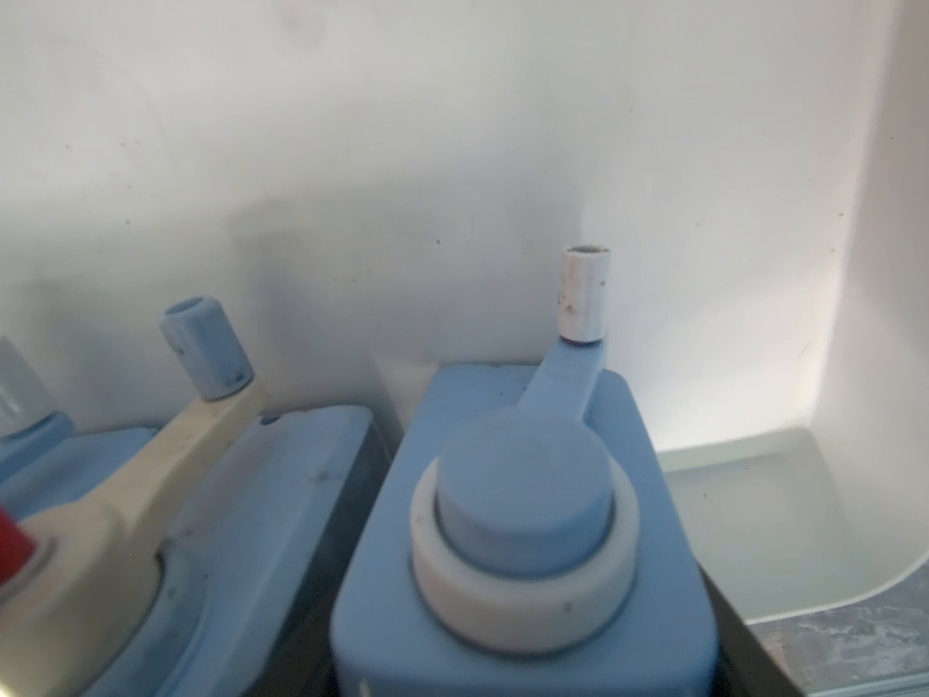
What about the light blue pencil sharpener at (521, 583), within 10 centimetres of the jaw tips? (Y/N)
Y
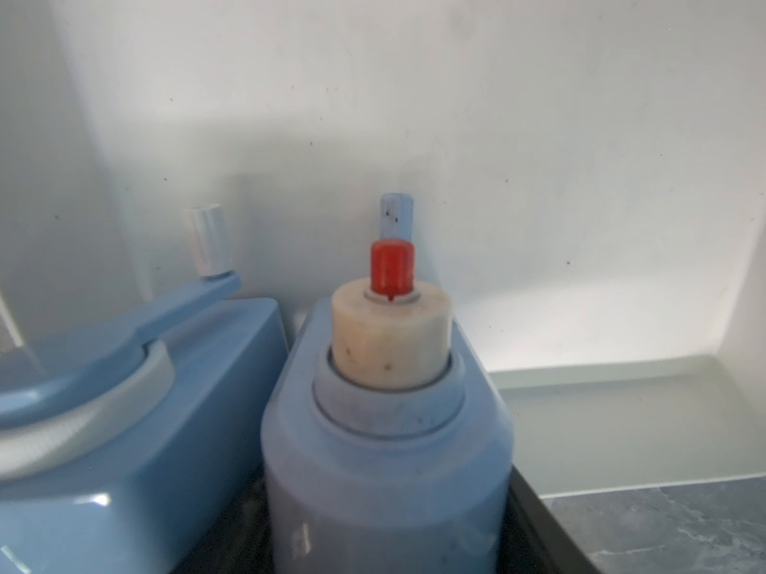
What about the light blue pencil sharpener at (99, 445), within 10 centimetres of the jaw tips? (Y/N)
Y
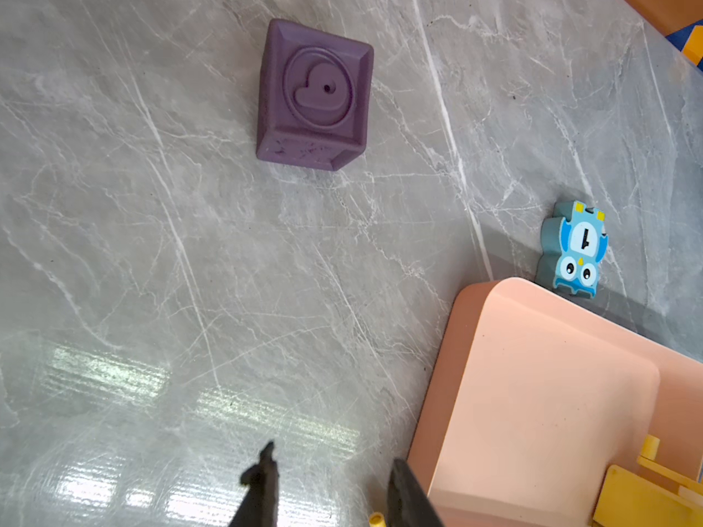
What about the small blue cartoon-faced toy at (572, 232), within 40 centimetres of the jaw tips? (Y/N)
Y
